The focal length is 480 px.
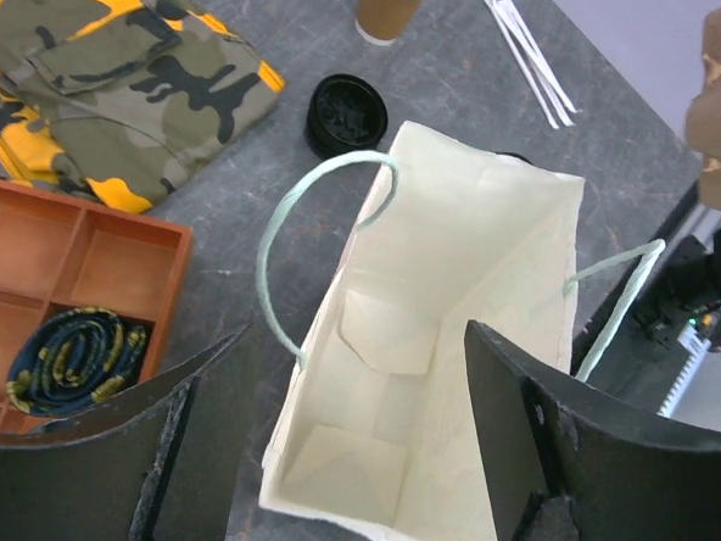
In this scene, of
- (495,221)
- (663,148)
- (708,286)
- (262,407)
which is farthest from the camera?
(663,148)

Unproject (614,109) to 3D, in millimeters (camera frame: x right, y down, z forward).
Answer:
(412, -262, 765)

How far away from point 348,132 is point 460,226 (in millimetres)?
248

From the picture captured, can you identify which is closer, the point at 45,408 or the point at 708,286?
the point at 45,408

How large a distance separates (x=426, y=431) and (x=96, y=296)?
0.32m

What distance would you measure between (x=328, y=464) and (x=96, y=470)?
15.95 inches

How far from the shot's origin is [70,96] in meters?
0.45

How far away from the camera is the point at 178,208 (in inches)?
19.07

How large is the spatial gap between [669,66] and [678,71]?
0.02 m

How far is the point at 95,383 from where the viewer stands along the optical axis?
1.177 ft

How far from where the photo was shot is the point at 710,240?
72.8 centimetres

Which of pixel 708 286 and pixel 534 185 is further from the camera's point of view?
pixel 708 286

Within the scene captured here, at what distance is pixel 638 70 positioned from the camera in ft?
2.64

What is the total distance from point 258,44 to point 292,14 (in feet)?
0.25

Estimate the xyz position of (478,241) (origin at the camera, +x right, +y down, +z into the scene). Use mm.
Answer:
(86, -21, 349)

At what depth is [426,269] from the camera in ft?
1.36

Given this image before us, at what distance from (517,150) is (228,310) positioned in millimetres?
449

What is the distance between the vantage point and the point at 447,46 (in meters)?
0.69

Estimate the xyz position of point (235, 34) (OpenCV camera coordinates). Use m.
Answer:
(-0.140, -0.264, 0.536)

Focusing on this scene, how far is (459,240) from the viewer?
0.36 metres

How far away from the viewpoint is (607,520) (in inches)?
2.47

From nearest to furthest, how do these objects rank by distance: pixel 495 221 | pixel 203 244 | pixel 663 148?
pixel 495 221
pixel 203 244
pixel 663 148

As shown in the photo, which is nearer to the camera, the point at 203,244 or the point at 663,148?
the point at 203,244
